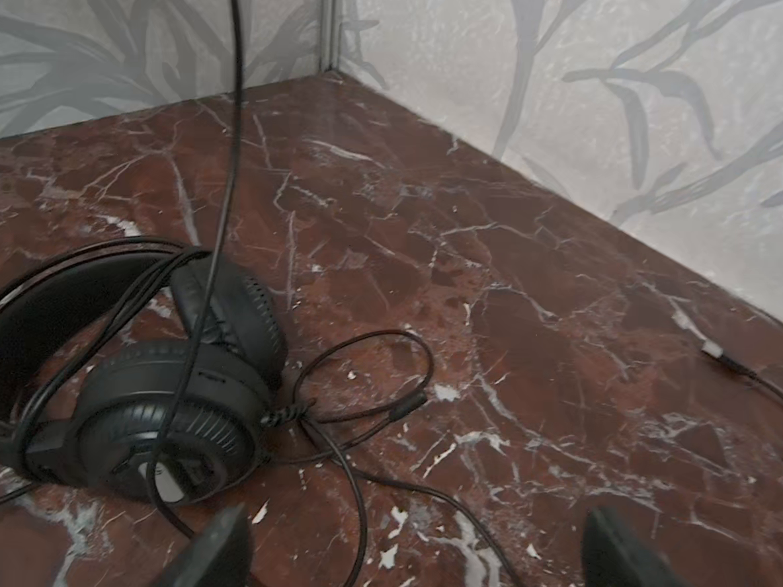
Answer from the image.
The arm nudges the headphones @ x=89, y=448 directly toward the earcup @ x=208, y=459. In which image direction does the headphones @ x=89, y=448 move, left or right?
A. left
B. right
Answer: B.
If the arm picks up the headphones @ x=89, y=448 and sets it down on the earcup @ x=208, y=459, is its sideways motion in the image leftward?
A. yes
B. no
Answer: B.
